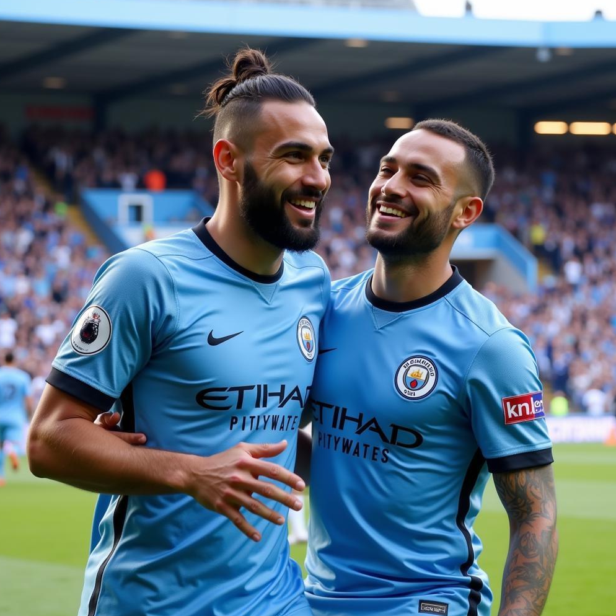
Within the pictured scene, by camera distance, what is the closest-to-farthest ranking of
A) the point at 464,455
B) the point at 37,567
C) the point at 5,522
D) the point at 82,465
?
the point at 82,465
the point at 464,455
the point at 37,567
the point at 5,522

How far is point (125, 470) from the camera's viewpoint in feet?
10.2

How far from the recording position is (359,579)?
364 cm

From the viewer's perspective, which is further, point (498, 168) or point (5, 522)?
point (498, 168)

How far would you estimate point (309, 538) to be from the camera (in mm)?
3965

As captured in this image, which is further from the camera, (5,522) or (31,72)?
(31,72)

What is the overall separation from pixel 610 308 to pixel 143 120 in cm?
1659

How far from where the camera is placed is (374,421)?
148 inches

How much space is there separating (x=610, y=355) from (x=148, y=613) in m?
27.5

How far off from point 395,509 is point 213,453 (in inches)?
27.9

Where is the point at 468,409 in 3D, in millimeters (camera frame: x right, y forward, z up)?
(557, 3708, -354)

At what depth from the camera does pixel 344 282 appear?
4301mm

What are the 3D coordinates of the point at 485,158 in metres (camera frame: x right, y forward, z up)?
(0.69, 4.16, 0.58)

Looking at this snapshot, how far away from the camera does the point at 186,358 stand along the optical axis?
340 centimetres

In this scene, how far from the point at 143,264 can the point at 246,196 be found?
19.4 inches

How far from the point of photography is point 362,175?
3551 centimetres

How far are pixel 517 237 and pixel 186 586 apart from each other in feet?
107

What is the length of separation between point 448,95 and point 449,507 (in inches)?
1377

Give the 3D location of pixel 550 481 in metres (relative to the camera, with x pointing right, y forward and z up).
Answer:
(0.83, 3.66, -0.59)

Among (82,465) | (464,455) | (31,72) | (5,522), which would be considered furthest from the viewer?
(31,72)

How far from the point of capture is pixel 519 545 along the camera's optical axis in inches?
143

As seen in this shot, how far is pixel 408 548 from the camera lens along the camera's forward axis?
12.0 ft

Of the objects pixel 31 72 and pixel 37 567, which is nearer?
pixel 37 567
